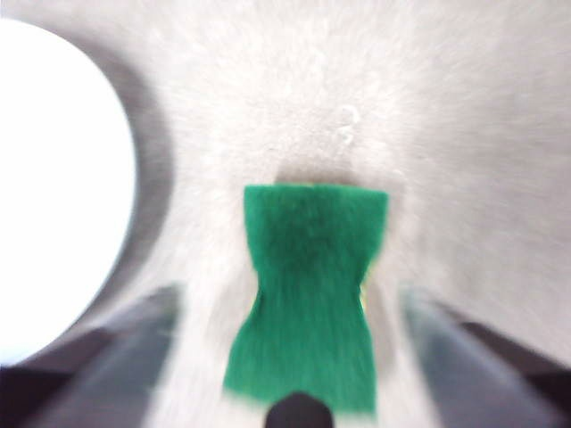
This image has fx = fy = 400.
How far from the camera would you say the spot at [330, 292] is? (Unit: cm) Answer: 17.7 cm
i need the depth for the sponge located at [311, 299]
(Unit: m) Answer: 0.177 m
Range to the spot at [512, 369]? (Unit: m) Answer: 0.080 m
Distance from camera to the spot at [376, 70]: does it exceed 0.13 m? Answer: yes
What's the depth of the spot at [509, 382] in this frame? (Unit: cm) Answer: 7.9 cm
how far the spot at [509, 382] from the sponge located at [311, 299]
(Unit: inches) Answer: 4.1 in
